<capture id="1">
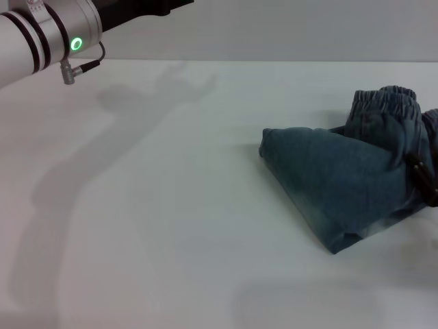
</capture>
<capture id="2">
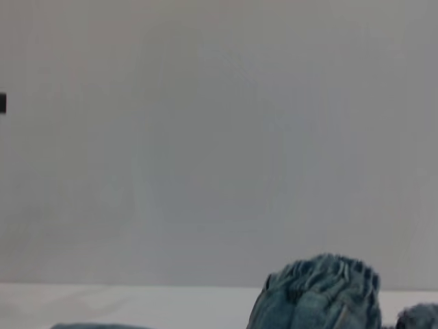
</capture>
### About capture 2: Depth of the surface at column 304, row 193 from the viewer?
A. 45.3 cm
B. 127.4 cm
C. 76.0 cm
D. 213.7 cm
A.

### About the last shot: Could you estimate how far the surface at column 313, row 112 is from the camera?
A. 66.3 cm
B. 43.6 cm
B.

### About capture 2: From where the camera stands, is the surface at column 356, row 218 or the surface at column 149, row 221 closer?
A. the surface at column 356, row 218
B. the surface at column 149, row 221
A.

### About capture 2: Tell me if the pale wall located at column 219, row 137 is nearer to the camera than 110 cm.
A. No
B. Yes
B.

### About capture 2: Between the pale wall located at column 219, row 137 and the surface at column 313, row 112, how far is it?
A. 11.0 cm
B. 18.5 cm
A.

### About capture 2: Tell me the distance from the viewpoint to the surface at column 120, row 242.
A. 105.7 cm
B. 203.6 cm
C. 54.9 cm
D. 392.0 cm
C.

